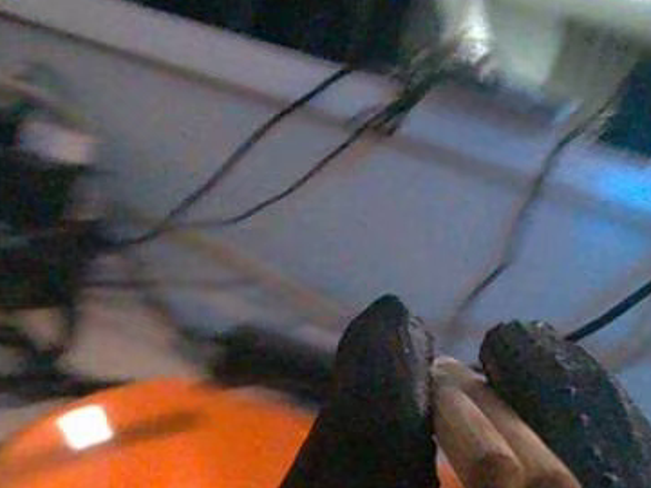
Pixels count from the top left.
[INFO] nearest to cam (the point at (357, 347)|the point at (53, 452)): the point at (357, 347)
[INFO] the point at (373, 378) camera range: 3.1 inches
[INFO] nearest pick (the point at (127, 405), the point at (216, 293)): the point at (127, 405)
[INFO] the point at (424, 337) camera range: 3.7 inches
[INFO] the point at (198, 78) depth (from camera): 23.3 inches
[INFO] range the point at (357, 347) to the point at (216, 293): 20.1 inches
